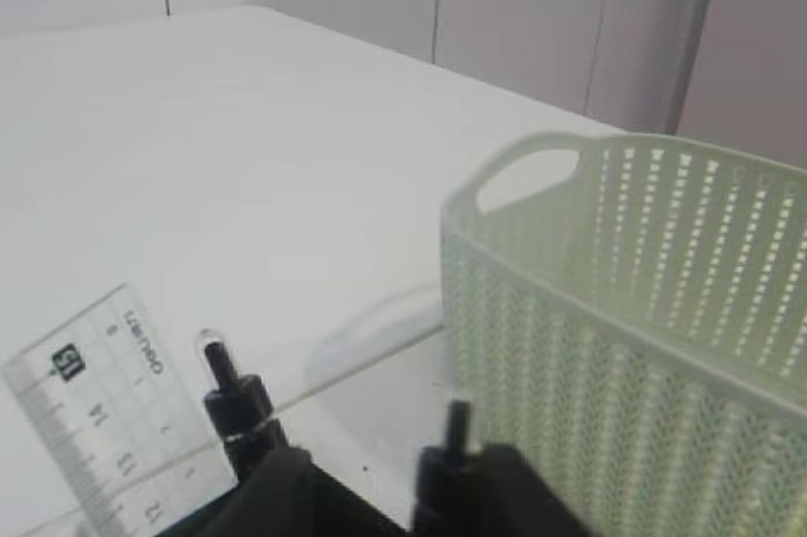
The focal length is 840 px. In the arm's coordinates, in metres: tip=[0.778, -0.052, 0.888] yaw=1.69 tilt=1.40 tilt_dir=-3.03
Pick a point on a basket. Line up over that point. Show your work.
Basket: pixel (660, 317)
Spot straight below the gripper: below the image
Error right in the image ≈ 0.134 m
Error up in the image ≈ 0.242 m
Image right, in the arm's axes = (cos(yaw), sin(yaw)) = (cos(1.69), sin(1.69)) = (-0.119, 0.993)
Image up, in the arm's axes = (-sin(yaw), cos(yaw)) = (-0.993, -0.119)
Move = error right · image right + error up · image up = 0.134 · (-0.119, 0.993) + 0.242 · (-0.993, -0.119) = (-0.256, 0.104) m
Target = tip + move = (0.778, -0.052) + (-0.256, 0.104) = (0.522, 0.052) m
Length of the move = √((-0.256)² + 0.104²) = 0.276 m
Lined up before moving (within 0.02 m)? 0.276 ≥ 0.02, so no
